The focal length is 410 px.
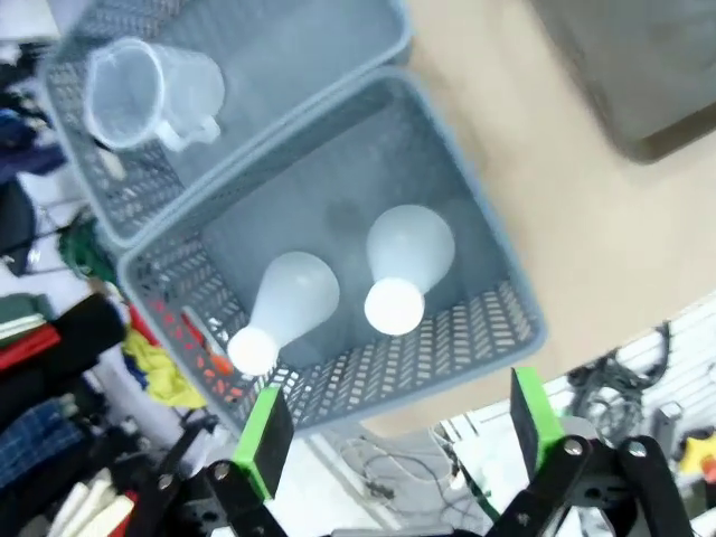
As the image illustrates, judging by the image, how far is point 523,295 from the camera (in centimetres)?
27.5

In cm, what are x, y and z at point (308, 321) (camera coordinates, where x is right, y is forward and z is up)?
(-4.8, 36.9, -4.3)

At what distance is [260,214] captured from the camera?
1.365 ft

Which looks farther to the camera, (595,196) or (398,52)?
(595,196)

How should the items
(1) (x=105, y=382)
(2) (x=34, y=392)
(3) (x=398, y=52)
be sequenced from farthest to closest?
1. (1) (x=105, y=382)
2. (2) (x=34, y=392)
3. (3) (x=398, y=52)

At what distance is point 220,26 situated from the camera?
346mm

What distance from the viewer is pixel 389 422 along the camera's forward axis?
0.490 metres

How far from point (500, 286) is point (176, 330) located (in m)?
0.317

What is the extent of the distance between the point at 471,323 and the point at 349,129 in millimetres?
212

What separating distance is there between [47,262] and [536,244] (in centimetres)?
202.7

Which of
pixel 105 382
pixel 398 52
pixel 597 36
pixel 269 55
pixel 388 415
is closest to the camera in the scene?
pixel 398 52

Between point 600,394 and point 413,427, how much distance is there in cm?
31.3

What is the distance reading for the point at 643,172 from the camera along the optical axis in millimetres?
322

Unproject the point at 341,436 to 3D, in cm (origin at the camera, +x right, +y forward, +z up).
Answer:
(-8.4, 171.2, -71.9)

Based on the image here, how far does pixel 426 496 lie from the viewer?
5.833ft

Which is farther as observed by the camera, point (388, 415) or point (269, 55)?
point (388, 415)

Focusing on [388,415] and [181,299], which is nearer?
[181,299]

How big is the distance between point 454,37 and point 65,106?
38.1 centimetres

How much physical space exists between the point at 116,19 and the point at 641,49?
50.7 cm

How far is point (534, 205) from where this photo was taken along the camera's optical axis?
1.183 ft

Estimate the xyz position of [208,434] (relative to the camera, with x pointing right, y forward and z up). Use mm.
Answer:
(-758, 1825, -795)

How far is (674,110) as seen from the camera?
0.940ft

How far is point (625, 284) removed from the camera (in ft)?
1.201
